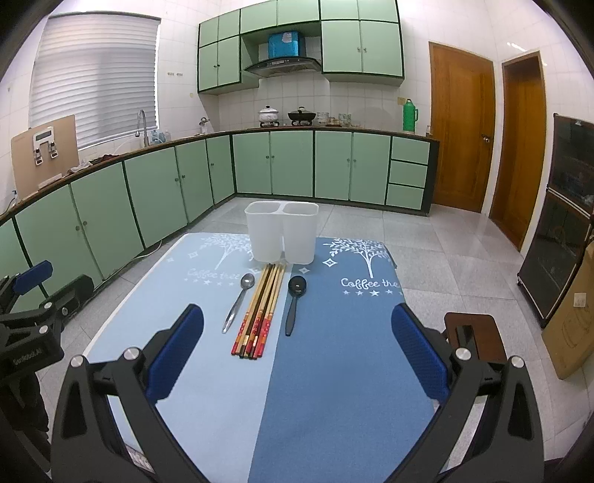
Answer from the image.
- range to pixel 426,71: 66.3 inches
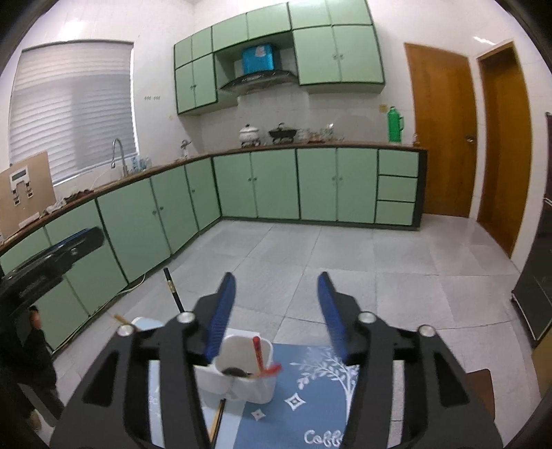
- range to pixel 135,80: 58.3 inches
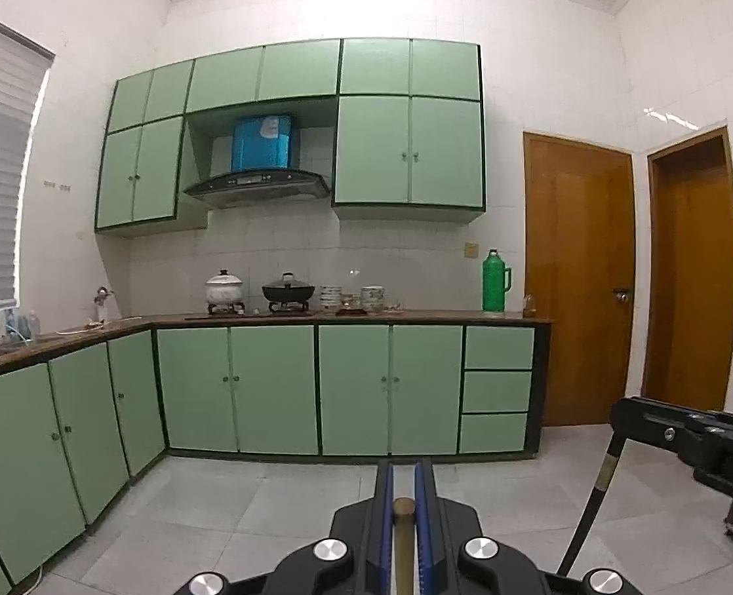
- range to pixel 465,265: 97.5 inches
